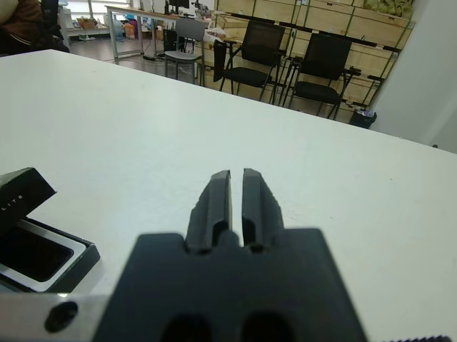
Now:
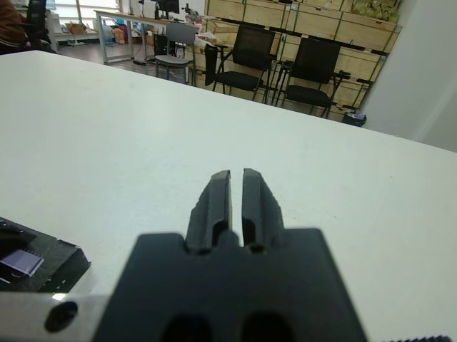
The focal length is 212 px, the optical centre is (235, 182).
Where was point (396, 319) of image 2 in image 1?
[381, 316]
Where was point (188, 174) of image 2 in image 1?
[193, 175]
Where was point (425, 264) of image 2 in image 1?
[416, 266]
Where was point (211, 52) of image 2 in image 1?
[219, 48]
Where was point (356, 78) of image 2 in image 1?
[367, 75]
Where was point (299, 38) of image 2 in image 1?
[309, 34]
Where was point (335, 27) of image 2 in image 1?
[346, 22]
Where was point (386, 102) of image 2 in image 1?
[397, 100]
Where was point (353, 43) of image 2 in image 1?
[365, 39]
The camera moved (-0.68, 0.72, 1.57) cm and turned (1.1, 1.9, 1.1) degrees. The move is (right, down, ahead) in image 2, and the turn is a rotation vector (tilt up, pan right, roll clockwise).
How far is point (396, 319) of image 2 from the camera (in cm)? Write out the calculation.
In image 1: (381, 316)
Lens distortion: small
Corrected for the turn = (381, 316) rotated by (-1.1, -1.9, -1.1) degrees = (375, 316)
Disparity in x = 375 - 396 = -21 px
Pixels from centre = 375 - 235 = 140 px
Depth = (focal length · move right - pixels from centre · move ahead) / disparity = (212 · (-0.68) - 140 · 1.57) / (-21) = (-144.16 - 219.8) / (-21) = -363.96 / (-21) = 17.3 cm
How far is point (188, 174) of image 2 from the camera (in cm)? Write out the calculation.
In image 1: (193, 175)
Lens distortion: small
Corrected for the turn = (193, 175) rotated by (-1.1, -1.9, -1.1) degrees = (186, 180)
Disparity in y = 180 - 174 = 6 px, too small to triangulate
Estimated depth ≈ 28.3 cm
